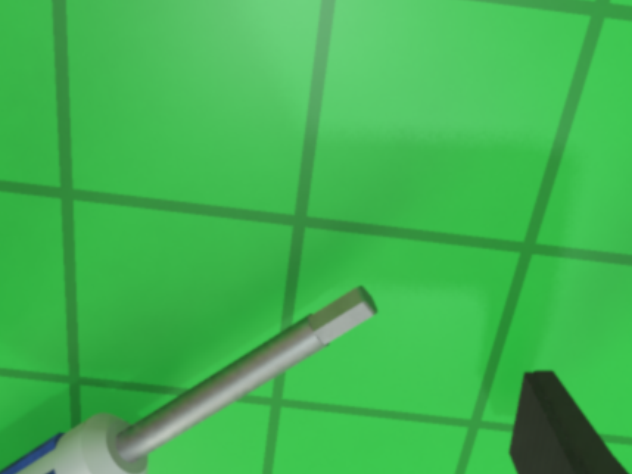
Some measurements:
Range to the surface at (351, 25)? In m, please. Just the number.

0.101

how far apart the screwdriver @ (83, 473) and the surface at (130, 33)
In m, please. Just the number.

0.075

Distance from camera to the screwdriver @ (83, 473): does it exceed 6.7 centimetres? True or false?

True.

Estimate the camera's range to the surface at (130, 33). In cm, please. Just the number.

10.2

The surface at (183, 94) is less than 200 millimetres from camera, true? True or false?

True.

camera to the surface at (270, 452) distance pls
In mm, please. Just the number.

138

